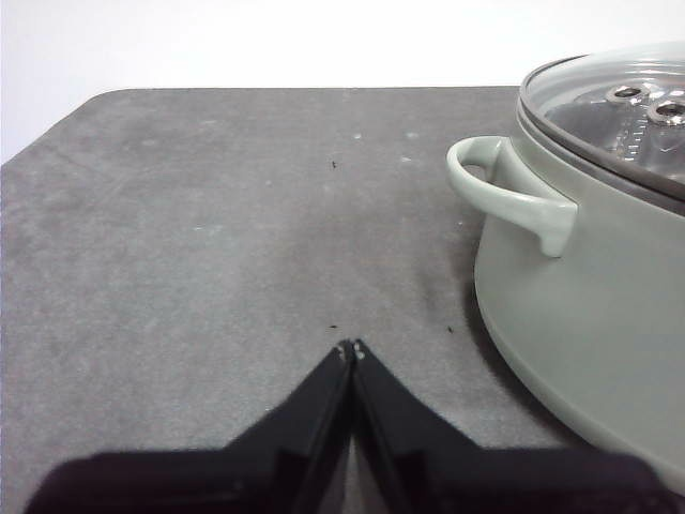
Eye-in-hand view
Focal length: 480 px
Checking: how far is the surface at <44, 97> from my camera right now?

72.5 cm.

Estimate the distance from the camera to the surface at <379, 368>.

11.2 cm.

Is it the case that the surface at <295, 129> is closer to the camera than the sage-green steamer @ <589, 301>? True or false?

False.

